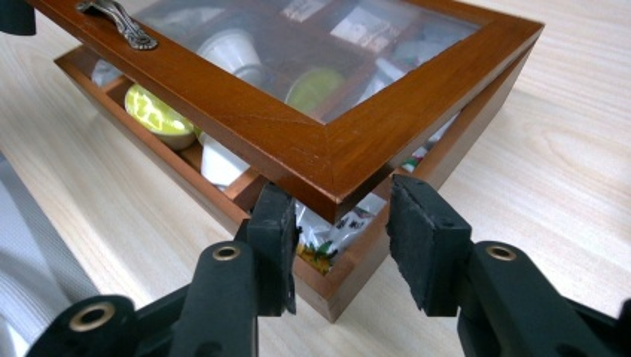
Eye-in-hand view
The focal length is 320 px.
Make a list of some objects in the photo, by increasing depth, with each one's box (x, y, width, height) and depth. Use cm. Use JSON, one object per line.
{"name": "brown wooden box", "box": [31, 0, 511, 321], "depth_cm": 9.9}
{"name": "clear plastic packet", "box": [296, 193, 89, 81], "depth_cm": 15.1}
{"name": "gray mesh chair", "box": [0, 153, 98, 204], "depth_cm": 27.4}

